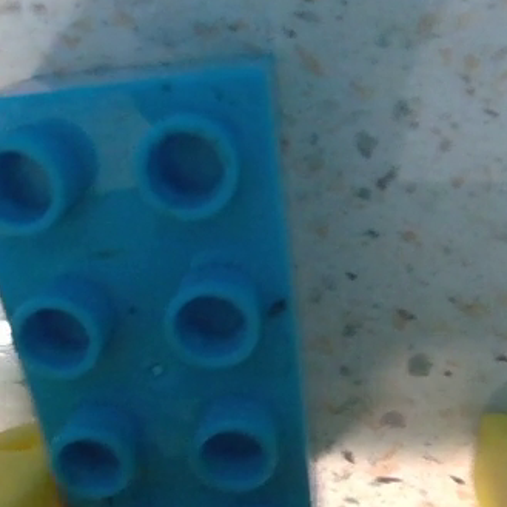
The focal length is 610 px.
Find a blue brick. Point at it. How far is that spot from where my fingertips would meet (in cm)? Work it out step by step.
Where the fingertips would meet: pixel (288, 441), depth: about 9.3 cm
Blue brick: pixel (147, 304), depth: about 6.5 cm
Forward = object depth - fingertip depth = 6.5 - 9.3 = -2.8 cm
Right of the fingertips: about -1.6 cm
Down from the fingertips: about -2.5 cm
Straight-line distance = sqrt(forward^2 + right^2 + down^2) = sqrt((-2.8)^2 + (-1.6)^2 + (-2.5)^2) = 4.1 cm
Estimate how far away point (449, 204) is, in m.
0.079
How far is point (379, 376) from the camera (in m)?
0.088
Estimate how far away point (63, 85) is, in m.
0.063
